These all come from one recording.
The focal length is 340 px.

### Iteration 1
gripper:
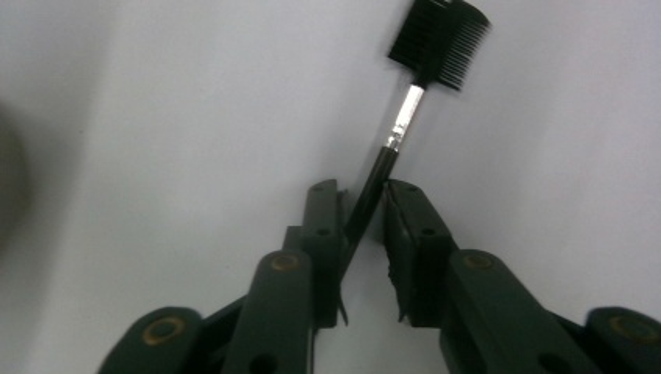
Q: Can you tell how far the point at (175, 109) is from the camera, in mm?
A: It's 104 mm away.
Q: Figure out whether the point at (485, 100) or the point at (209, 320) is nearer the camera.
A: The point at (209, 320), by the look of it.

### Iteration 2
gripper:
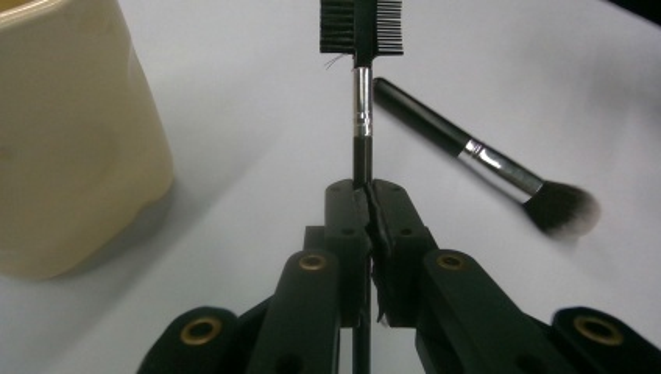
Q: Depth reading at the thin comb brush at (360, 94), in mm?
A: Looks like 99 mm.
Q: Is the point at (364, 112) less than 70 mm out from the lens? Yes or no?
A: No
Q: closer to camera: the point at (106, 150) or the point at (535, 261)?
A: That would be the point at (106, 150).

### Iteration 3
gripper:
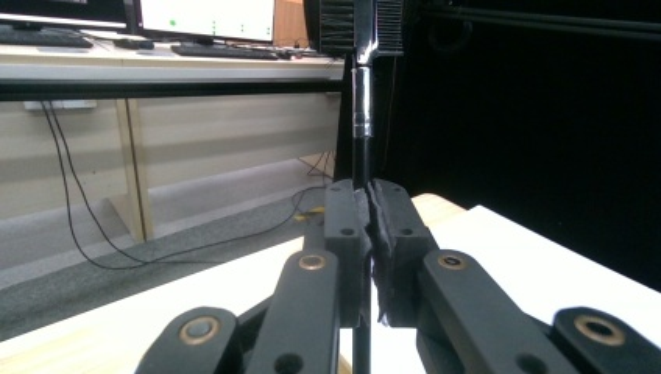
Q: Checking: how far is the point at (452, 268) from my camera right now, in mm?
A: The depth is 69 mm.

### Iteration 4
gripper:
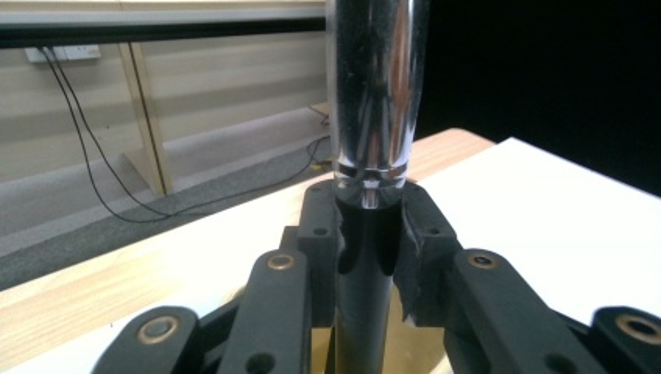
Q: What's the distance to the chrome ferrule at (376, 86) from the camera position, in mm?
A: 68 mm, roughly.
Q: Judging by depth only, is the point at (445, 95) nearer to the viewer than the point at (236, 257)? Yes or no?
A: No
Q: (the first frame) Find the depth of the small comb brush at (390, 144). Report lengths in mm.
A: About 106 mm.
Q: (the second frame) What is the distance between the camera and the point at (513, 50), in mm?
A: Approximately 315 mm.
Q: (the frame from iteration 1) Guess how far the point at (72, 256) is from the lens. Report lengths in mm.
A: I'd estimate 106 mm.
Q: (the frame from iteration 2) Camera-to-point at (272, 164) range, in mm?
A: It's about 199 mm away.
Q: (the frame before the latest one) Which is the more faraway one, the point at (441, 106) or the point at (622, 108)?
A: The point at (441, 106) is further.
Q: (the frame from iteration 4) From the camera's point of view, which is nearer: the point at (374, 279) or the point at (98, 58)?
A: It looks like the point at (374, 279) is nearer.
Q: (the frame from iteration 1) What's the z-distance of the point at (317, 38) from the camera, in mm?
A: 104 mm or so.
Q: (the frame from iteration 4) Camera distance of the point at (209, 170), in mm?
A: Roughly 1636 mm.
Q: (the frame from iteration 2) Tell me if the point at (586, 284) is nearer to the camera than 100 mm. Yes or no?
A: No
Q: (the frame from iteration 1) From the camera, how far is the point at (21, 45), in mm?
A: Estimated at 101 mm.
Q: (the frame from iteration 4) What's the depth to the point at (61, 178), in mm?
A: The camera is 1127 mm from the point at (61, 178).
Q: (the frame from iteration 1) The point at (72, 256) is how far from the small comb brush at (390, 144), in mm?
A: 107 mm or so.
